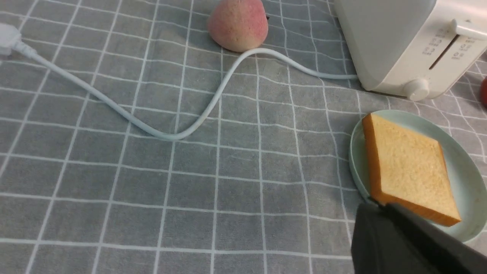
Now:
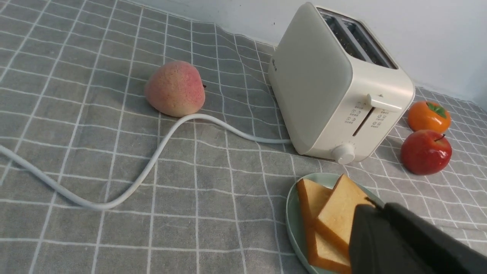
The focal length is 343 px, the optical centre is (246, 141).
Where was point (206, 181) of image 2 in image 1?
[268, 116]
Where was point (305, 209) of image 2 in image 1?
[371, 147]
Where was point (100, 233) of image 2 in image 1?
[172, 161]
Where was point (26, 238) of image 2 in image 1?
[107, 162]
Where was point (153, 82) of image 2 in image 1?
[215, 15]
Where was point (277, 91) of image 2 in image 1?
[344, 22]
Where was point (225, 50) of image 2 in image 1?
out of view
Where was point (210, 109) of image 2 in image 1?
[272, 44]
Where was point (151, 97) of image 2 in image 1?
[213, 31]
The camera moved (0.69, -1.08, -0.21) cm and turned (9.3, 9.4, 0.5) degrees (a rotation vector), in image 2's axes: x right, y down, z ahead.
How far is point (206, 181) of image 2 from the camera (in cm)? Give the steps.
Match in image 1: (268, 116)
Lens distortion: small
With the camera's turn undone = (268, 116) rotated by (-9.3, -9.4, -0.5) degrees = (211, 172)
Shift in y = 172 − 181 = -9 px, too small to triangulate
Depth ≈ 41.6 cm
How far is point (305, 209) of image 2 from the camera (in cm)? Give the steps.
Match in image 1: (371, 147)
Lens distortion: small
With the camera's turn undone = (371, 147) rotated by (-9.3, -9.4, -0.5) degrees = (312, 201)
Shift in y = 201 − 209 = -8 px, too small to triangulate
Depth ≈ 40.1 cm
